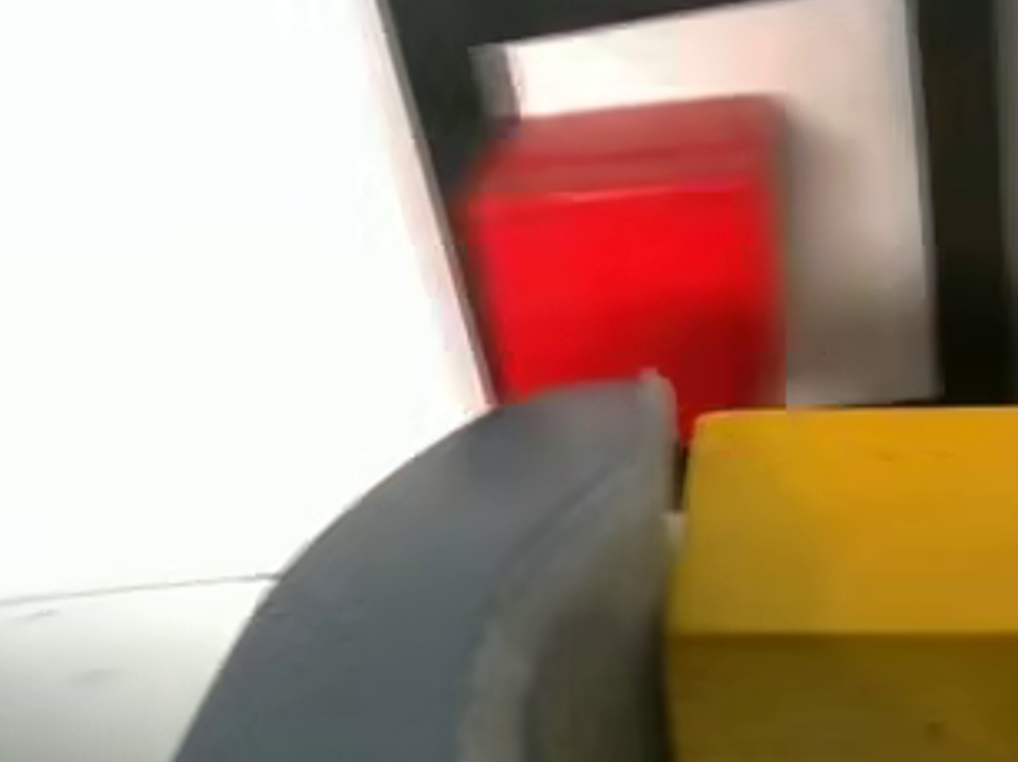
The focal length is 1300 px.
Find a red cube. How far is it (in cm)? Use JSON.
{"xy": [625, 226], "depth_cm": 17.3}
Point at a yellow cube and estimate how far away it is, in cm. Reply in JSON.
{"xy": [896, 617], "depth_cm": 11.2}
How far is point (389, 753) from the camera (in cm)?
7.9
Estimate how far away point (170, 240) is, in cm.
22.2
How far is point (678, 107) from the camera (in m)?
0.199
